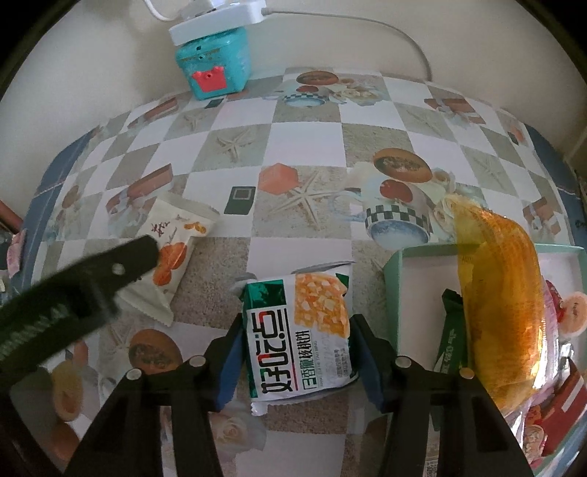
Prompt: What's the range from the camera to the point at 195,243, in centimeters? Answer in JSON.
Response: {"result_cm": 14.6}

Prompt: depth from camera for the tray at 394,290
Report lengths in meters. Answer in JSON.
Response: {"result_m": 0.102}

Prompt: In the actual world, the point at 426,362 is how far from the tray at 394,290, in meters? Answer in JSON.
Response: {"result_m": 0.054}

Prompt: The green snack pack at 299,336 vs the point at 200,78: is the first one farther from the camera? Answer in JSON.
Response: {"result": false}

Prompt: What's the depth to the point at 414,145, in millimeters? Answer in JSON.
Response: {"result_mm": 168}

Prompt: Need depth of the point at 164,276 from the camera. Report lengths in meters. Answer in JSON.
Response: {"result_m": 0.120}

